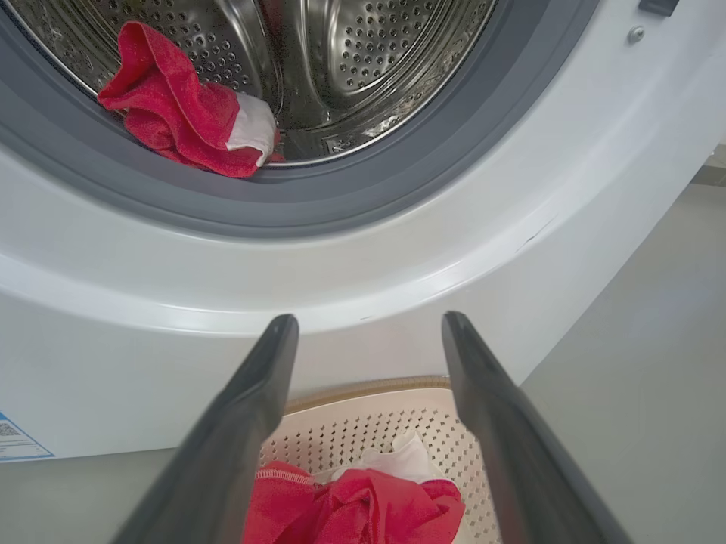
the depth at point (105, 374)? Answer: Maybe 278 millimetres.
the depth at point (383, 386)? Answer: Maybe 364 millimetres.
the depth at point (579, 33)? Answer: Maybe 165 millimetres.
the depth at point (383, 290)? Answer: Maybe 281 millimetres.
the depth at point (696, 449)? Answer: Maybe 496 millimetres.
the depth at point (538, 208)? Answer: Maybe 243 millimetres.
